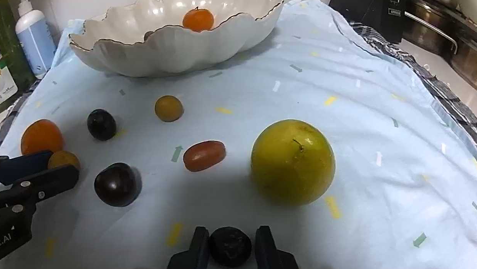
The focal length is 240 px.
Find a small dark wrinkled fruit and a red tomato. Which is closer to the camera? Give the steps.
Small dark wrinkled fruit: at (230, 248), depth ~ 11.3 cm
Red tomato: at (204, 154), depth ~ 15.5 cm
Depths: 11.3 < 15.5
Closer: small dark wrinkled fruit
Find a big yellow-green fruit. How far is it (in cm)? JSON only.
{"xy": [292, 166], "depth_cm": 11.3}
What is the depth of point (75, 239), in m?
0.127
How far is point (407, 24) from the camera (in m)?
0.348
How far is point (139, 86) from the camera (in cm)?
23.2
